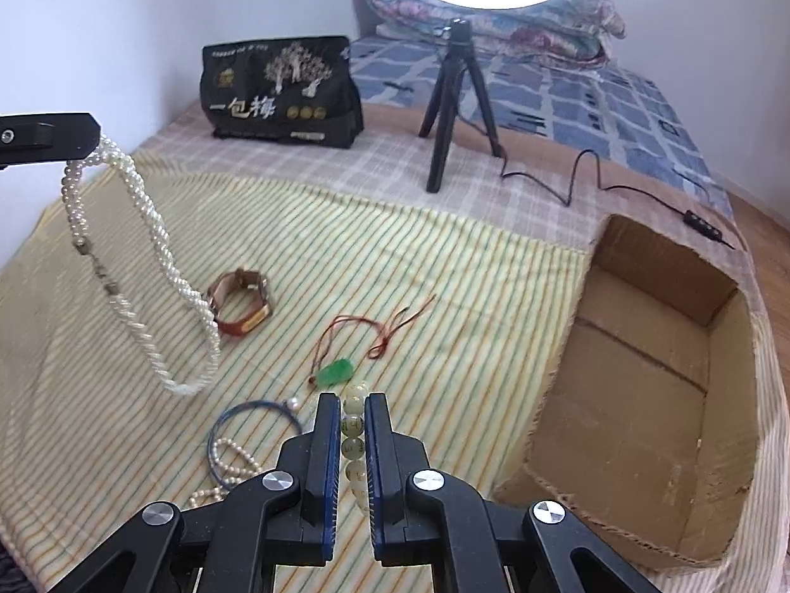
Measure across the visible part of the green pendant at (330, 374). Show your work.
Actual size: about 2.9 cm
Endpoints: (314, 381), (352, 366)
Size in the image = sqrt((352 - 314)^2 + (381 - 366)^2) = 41 px
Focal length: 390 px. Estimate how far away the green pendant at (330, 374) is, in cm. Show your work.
Depth = focal length * actual size / size in the image = 390 * 2.9 / 41 = 27.6 cm
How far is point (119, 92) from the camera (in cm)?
47.1
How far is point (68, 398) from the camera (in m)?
0.266
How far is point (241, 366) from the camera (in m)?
0.282
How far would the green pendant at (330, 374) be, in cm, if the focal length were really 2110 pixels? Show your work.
Depth = focal length * actual size / size in the image = 2110 * 2.9 / 41 = 149.2 cm
